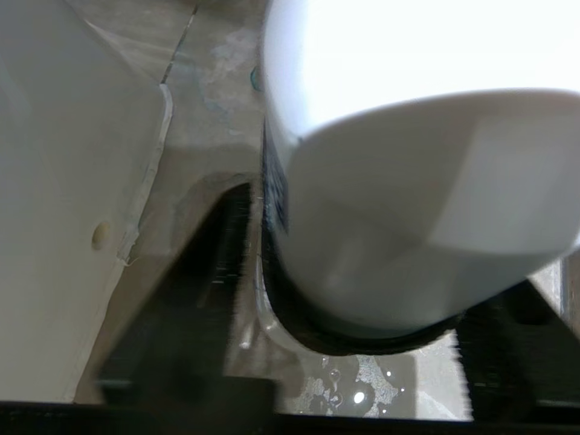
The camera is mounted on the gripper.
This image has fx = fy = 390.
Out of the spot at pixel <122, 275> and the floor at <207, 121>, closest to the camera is the spot at pixel <122, 275>.
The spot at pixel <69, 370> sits 220 mm from the camera.
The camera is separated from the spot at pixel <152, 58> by 336 mm.
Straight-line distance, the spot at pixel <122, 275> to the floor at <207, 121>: 136 mm.
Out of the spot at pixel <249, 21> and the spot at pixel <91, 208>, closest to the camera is the spot at pixel <91, 208>.
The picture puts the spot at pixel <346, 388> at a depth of 253 mm.
